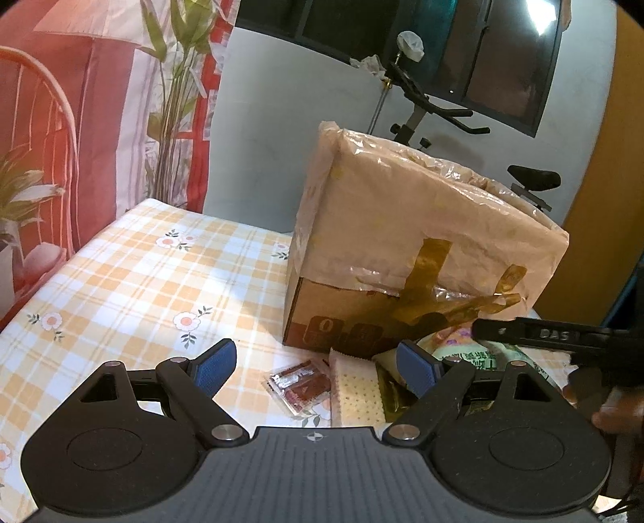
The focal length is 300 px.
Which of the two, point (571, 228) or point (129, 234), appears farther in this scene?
point (571, 228)

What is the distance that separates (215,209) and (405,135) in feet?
3.003

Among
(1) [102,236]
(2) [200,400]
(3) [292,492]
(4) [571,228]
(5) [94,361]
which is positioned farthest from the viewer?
(4) [571,228]

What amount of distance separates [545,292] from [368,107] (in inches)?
52.15

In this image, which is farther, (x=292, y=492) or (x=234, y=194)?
(x=234, y=194)

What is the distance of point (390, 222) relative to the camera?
238 mm

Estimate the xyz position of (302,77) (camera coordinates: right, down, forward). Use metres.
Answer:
(-0.056, -0.870, 1.125)

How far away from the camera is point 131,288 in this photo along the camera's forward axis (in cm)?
31.8

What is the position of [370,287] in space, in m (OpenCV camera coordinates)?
(0.051, 0.012, 0.274)

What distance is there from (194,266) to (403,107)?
158.7cm

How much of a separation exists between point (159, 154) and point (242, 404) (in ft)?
1.816

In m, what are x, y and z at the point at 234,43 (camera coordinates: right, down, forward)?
(-0.291, -0.834, 0.822)

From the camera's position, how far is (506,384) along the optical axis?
0.237ft

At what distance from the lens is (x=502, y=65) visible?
1076 mm

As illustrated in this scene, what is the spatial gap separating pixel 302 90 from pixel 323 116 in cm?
20.3

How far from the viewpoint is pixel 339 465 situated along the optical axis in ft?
0.165

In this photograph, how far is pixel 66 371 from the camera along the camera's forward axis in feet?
0.655

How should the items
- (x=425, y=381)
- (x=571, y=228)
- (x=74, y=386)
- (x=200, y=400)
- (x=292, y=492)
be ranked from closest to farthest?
(x=292, y=492), (x=200, y=400), (x=425, y=381), (x=74, y=386), (x=571, y=228)

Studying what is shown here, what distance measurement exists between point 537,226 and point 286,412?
0.995 ft

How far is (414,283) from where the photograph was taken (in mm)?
271

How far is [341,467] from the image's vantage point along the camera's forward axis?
0.050 metres

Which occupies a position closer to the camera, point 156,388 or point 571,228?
point 156,388

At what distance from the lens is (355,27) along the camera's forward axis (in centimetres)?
124.8
